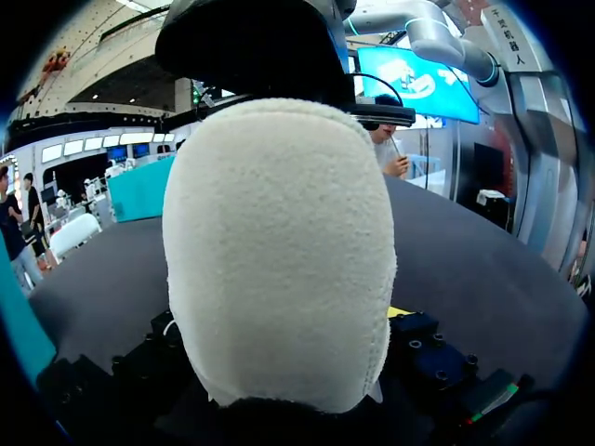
Say whether the point at (x=149, y=198) sits closer to the lens than the point at (x=432, y=132) does. True or false? Answer: true
Is the point at (x=404, y=241) at less than 6.8 inches from the camera? True or false? Answer: false
depth of the point at (x=247, y=181)
Use inches. Answer: around 1.6 inches
Say how far the point at (x=443, y=193) is from the point at (x=432, y=132). Use inches. Answer: around 52.4 inches
How far is the point at (x=159, y=259) from me, looking through this camera (inches)? Answer: around 8.7 inches
